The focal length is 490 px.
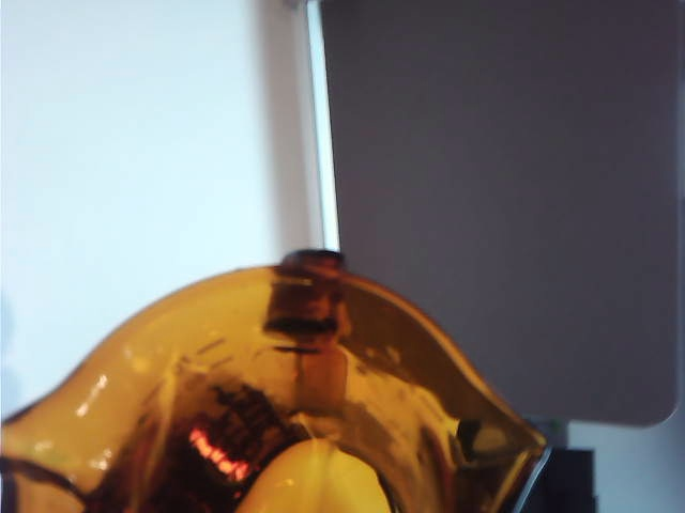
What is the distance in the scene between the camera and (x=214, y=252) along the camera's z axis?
14.61 inches

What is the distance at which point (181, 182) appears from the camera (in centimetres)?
34.0

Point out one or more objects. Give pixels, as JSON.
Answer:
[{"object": "amber cup", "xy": [289, 386]}]

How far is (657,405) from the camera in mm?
434

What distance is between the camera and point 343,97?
50.5 cm

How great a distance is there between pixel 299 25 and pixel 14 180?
0.361 metres

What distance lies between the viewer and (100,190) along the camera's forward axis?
27.8 cm

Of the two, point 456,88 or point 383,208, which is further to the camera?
point 383,208

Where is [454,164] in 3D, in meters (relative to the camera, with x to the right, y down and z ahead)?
(0.102, -0.088, 0.468)

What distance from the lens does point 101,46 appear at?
0.920 ft

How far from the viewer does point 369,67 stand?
0.490 m

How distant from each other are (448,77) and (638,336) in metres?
0.290

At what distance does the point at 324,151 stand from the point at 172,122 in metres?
0.247

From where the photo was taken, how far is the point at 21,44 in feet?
0.775

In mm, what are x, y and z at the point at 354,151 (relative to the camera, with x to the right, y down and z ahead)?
(6, -108, 507)

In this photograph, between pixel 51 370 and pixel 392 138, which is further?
pixel 392 138

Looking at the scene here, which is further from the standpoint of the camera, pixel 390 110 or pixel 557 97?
pixel 390 110

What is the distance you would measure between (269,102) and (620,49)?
0.998ft
